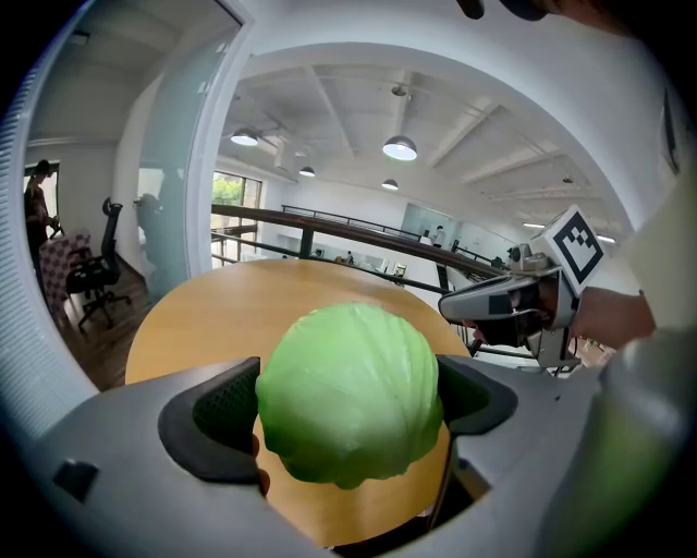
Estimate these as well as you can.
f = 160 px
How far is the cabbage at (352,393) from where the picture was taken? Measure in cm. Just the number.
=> 5.5
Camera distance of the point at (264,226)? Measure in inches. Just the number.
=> 241.2
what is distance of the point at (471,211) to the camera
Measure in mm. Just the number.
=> 5646
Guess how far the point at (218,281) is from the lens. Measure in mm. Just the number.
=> 506
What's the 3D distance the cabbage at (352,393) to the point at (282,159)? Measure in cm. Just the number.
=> 483.3
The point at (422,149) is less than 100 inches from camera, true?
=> No
